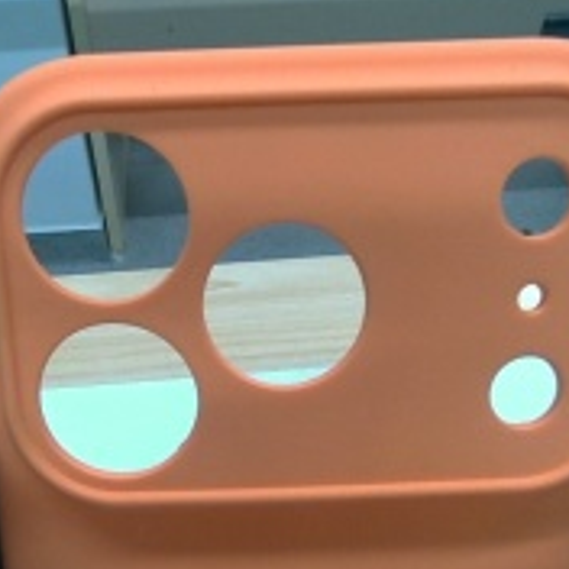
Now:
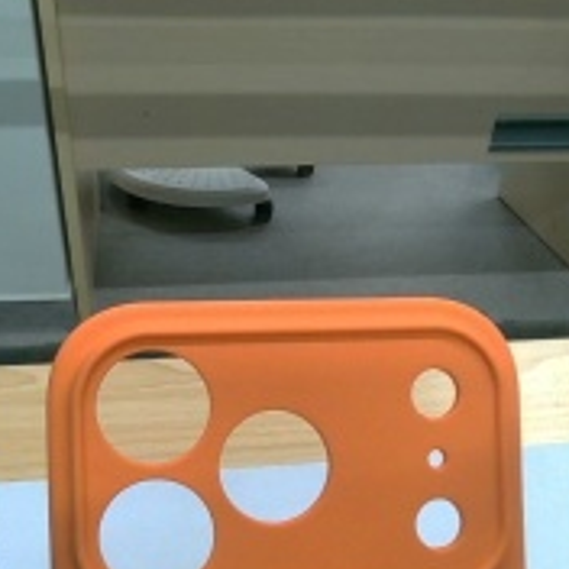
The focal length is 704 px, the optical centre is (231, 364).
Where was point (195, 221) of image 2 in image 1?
hidden
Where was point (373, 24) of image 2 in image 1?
out of view
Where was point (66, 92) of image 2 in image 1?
[85, 8]
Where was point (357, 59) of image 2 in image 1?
out of view
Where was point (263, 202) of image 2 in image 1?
hidden
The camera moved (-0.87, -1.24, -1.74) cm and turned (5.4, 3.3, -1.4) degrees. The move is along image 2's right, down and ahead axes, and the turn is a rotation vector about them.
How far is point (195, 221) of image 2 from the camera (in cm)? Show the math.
Match in image 1: hidden, so can't triangulate
Estimated depth ≈ 187.6 cm
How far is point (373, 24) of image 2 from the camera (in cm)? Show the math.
Match in image 1: out of view, so can't triangulate
Estimated depth ≈ 116.8 cm
